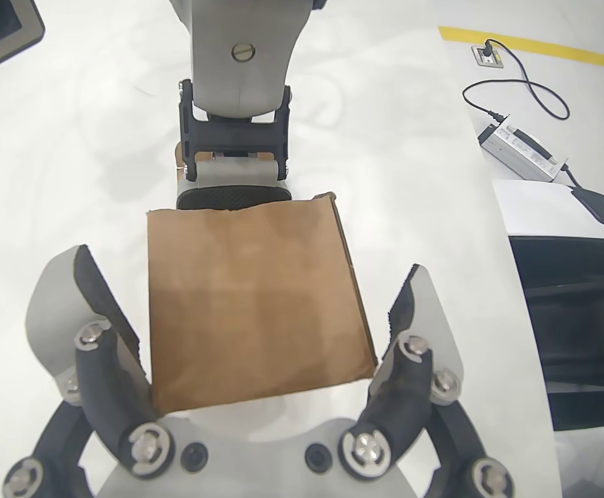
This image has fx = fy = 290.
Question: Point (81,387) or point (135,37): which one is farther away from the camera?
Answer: point (135,37)

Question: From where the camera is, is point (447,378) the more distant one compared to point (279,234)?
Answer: nope

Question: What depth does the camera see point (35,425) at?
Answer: 13.9 centimetres

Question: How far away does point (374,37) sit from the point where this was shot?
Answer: 31.8 centimetres

